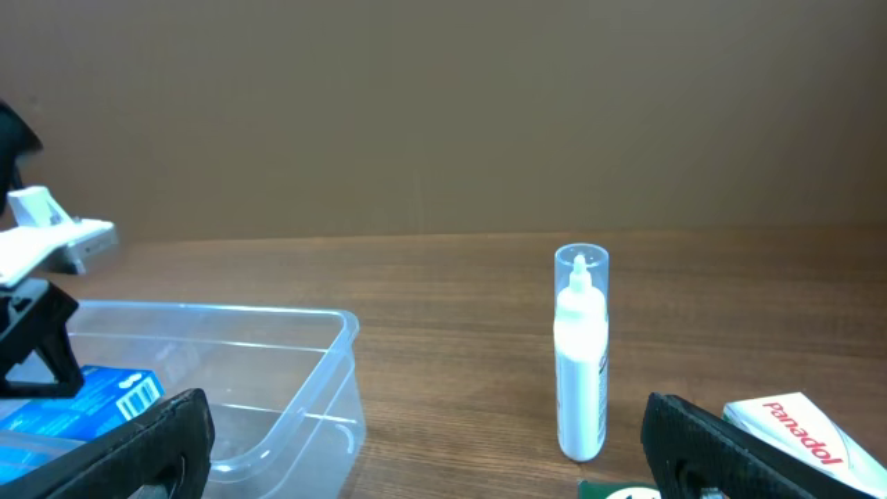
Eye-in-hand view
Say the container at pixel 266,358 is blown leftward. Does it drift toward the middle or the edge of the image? the edge
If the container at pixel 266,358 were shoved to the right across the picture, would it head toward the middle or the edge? the middle
